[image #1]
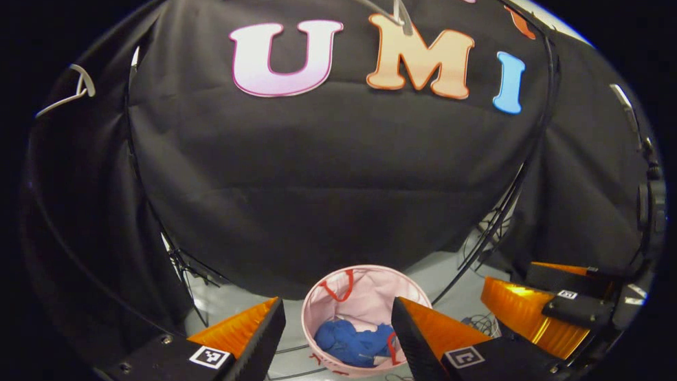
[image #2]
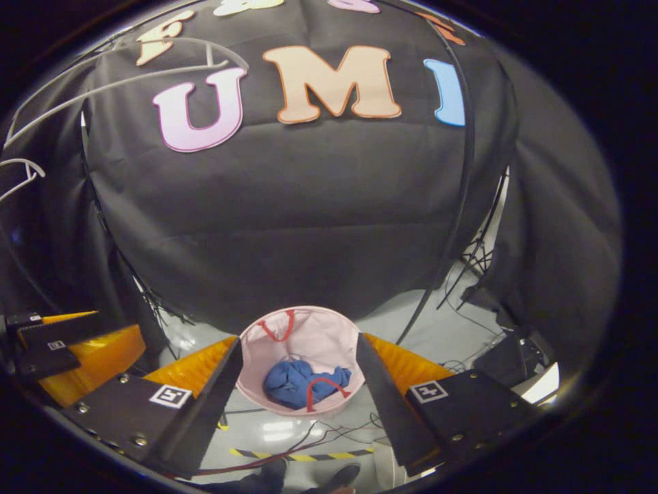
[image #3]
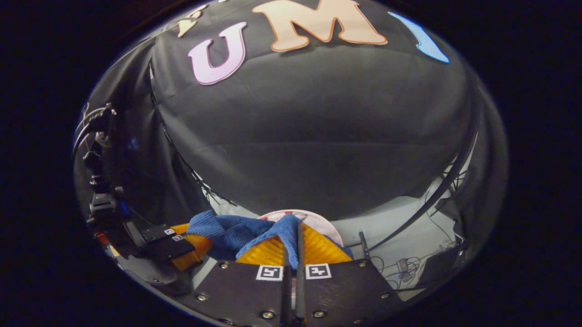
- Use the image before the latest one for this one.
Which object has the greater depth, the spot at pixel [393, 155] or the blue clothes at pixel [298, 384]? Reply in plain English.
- Depth comparison of the spot at pixel [393, 155] and the blue clothes at pixel [298, 384]: the farther is the blue clothes at pixel [298, 384].
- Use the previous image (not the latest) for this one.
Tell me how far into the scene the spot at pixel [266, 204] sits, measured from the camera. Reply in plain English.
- The spot at pixel [266, 204] has a depth from the camera of 22.6 in.
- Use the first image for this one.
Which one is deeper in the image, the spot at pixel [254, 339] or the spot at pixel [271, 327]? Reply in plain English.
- Given the spot at pixel [271, 327] and the spot at pixel [254, 339], the farther one from the lens is the spot at pixel [271, 327].
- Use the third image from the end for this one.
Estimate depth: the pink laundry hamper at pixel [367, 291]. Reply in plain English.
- The distance from the camera to the pink laundry hamper at pixel [367, 291] comes out to 26.6 in.
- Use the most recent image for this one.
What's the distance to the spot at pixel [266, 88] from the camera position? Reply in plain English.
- In camera coordinates, the spot at pixel [266, 88] has a depth of 14.4 in.
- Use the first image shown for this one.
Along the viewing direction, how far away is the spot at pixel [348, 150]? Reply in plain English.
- The z-distance from the camera to the spot at pixel [348, 150] is 23.6 in.
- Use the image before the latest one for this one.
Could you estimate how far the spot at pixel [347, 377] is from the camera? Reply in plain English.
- The spot at pixel [347, 377] lies at roughly 24.9 in from the camera.
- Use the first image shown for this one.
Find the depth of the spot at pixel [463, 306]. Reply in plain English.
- The scene depth at the spot at pixel [463, 306] is 38.3 in.
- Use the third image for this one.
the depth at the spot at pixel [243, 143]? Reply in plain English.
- The depth of the spot at pixel [243, 143] is 20.3 in.
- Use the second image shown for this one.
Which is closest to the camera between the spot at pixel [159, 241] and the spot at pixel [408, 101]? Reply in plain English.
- In the depth comparison of the spot at pixel [159, 241] and the spot at pixel [408, 101], the closer one is the spot at pixel [408, 101].
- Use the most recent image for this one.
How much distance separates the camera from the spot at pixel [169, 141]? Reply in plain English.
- The distance from the camera to the spot at pixel [169, 141] comes out to 20.3 in.
